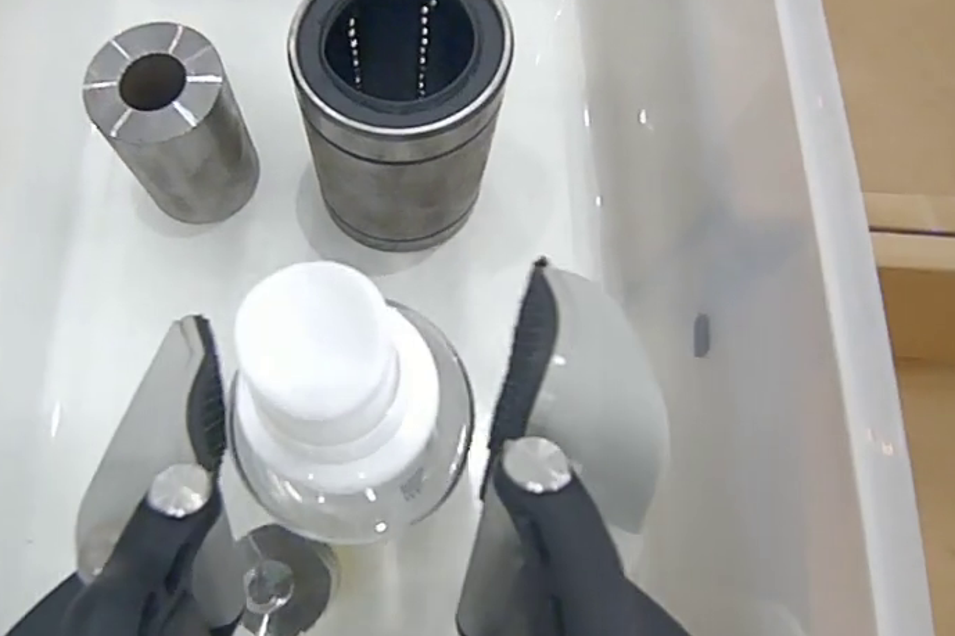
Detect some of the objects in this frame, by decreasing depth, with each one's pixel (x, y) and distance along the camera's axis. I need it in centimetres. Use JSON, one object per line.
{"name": "metal cylinder", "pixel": [161, 96], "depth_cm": 18.3}
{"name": "small round metal part", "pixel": [179, 491], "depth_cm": 8.8}

